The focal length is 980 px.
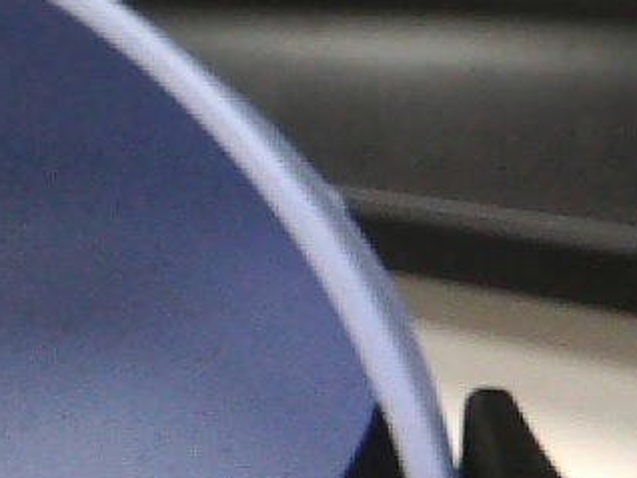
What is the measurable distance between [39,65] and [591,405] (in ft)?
0.859

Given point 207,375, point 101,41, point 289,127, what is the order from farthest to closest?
1. point 289,127
2. point 207,375
3. point 101,41

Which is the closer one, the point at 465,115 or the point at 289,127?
the point at 465,115

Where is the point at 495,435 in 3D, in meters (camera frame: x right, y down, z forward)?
(0.018, 0.020, 0.100)

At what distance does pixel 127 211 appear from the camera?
14.6cm

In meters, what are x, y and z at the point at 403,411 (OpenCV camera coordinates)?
(0.008, 0.016, 0.090)

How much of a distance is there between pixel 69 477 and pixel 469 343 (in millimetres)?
232

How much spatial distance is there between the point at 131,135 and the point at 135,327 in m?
0.031

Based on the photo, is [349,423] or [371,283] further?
[349,423]

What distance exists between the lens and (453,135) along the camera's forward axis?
33.2 cm

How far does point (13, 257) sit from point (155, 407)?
3.1 centimetres

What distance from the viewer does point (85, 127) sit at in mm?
140

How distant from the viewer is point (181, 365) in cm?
15.1

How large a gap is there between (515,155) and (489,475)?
0.775ft

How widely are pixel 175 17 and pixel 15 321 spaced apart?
0.899ft

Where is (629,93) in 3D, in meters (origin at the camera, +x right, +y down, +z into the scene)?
(0.101, -0.047, 0.308)

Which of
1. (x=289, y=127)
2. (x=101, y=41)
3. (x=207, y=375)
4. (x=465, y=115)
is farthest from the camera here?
(x=289, y=127)

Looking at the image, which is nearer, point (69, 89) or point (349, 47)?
point (69, 89)

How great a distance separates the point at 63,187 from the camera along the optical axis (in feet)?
0.486

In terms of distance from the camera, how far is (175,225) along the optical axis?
0.471 feet

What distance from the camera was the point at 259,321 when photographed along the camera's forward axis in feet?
0.471

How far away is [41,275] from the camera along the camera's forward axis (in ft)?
0.509

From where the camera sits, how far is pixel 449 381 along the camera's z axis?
14.68 inches
